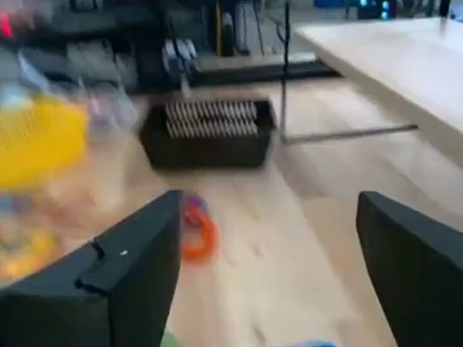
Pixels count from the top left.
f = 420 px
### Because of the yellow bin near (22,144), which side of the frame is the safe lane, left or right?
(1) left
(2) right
2

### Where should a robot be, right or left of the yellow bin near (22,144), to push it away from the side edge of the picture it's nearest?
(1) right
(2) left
2

